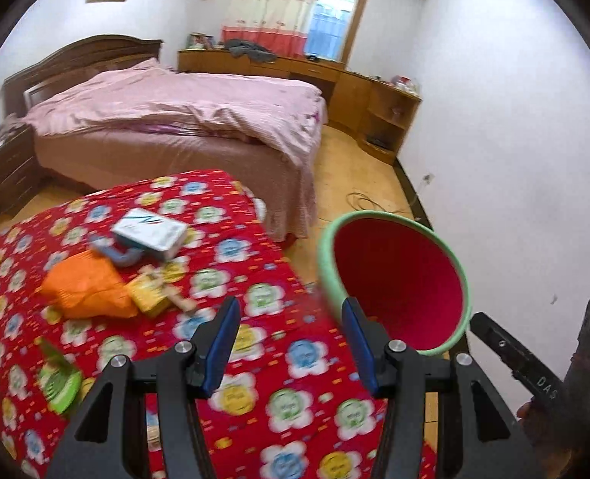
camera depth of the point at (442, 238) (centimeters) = 119
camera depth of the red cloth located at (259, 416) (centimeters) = 15
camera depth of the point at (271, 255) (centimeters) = 27
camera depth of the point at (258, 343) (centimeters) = 20
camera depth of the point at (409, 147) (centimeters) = 192
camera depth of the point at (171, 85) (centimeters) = 123
